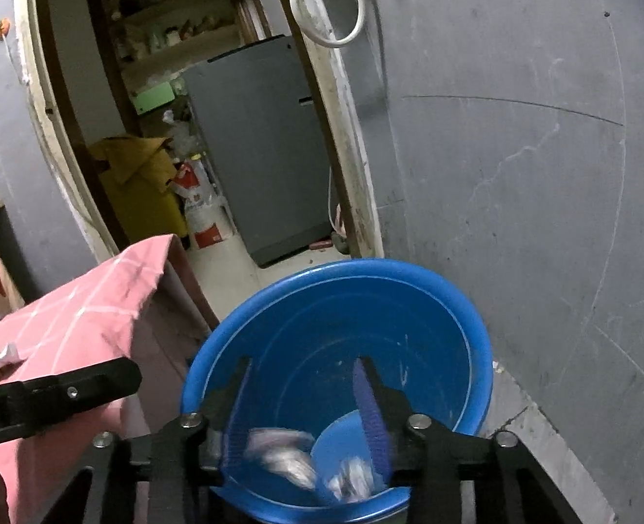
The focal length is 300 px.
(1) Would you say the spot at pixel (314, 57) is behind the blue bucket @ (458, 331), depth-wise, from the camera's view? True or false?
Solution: True
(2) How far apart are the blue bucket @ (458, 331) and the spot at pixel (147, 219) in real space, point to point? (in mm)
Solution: 1668 millimeters
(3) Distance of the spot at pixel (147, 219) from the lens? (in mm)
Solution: 1462 millimeters
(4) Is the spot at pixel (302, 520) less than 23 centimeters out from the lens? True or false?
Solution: True
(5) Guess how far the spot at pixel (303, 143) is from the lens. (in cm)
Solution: 105.9 centimeters
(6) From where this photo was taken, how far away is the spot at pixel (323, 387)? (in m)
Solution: 0.410 meters
